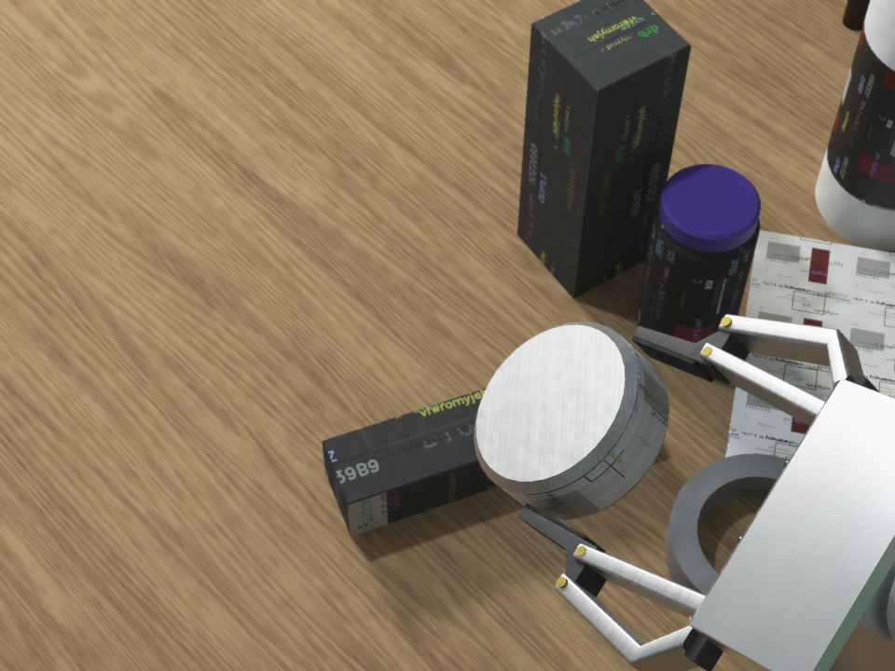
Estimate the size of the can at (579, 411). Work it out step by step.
True size ≈ 8.2 cm
Endpoints: (512, 496), (631, 346)
Size in pixels = √((631 − 512)² + (496 − 346)²) = 191 px
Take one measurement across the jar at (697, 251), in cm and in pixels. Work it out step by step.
True size ≈ 6.1 cm
Endpoints: (650, 239), (751, 265)
Size in pixels = √((751 − 650)² + (265 − 239)²) = 104 px
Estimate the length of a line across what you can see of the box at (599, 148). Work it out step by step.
True size ≈ 9.1 cm
Endpoints: (523, 143), (672, 153)
Size in pixels = √((672 − 523)² + (153 − 143)²) = 149 px
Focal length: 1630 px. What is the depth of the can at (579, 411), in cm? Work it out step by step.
Distance from the camera = focal length × true size / size in pixels = 1630 × 8.2 / 191 = 70.0 cm
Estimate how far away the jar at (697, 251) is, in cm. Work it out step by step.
Distance from the camera = focal length × true size / size in pixels = 1630 × 6.1 / 104 = 95.6 cm
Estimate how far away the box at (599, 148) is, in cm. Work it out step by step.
Distance from the camera = focal length × true size / size in pixels = 1630 × 9.1 / 149 = 99.6 cm
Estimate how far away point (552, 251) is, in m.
1.05
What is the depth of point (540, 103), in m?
0.97
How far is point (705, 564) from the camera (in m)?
0.92
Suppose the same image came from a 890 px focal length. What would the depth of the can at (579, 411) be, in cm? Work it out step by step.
Distance from the camera = focal length × true size / size in pixels = 890 × 8.2 / 191 = 38.2 cm
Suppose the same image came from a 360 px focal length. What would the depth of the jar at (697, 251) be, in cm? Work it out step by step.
Distance from the camera = focal length × true size / size in pixels = 360 × 6.1 / 104 = 21.1 cm
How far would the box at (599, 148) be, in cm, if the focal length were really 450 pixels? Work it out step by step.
Distance from the camera = focal length × true size / size in pixels = 450 × 9.1 / 149 = 27.5 cm
